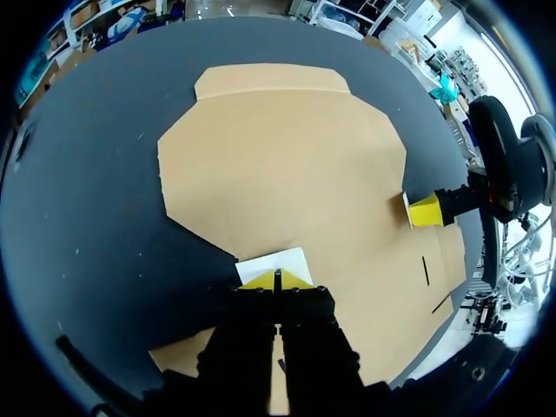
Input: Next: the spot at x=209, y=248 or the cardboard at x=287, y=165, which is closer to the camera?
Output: the spot at x=209, y=248
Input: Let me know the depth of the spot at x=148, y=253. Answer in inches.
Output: ~4 inches
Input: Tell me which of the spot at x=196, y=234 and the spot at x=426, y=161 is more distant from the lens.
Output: the spot at x=426, y=161
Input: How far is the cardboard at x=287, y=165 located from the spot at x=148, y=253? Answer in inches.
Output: ~5 inches
